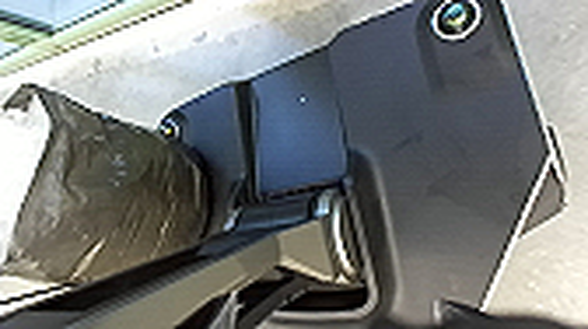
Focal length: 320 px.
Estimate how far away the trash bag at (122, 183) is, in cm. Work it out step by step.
Actual size: about 23.9 cm
Opposite edges: (33, 183), (204, 183)
Size in the image = 204 - 33 = 171 px
Distance = focal length * actual size / size in the image = 320 * 23.9 / 171 = 44.7 cm
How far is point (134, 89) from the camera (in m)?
1.056
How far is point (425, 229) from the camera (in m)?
0.407
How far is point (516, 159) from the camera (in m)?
0.374
